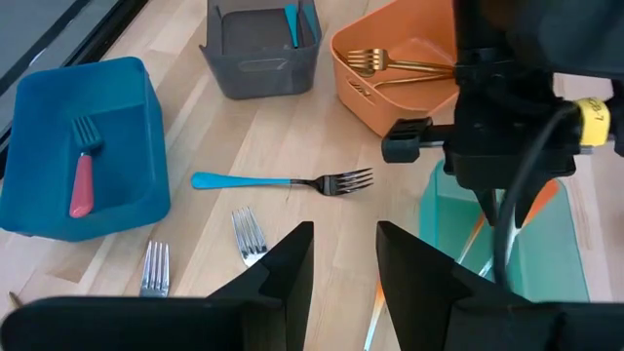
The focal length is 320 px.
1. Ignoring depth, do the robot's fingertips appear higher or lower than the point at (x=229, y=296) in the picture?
higher
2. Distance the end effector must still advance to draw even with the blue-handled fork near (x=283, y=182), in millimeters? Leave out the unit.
238
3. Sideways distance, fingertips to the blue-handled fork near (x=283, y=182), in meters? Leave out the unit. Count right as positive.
-0.05
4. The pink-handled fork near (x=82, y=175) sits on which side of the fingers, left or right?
left
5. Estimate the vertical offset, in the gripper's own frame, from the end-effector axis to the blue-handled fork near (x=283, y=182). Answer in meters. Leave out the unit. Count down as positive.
0.07
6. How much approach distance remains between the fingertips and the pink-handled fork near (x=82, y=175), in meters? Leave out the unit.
0.18
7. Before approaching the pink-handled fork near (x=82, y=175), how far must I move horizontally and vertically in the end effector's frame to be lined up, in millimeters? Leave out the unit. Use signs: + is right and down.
[-234, 44]
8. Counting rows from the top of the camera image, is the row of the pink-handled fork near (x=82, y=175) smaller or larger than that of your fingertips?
smaller
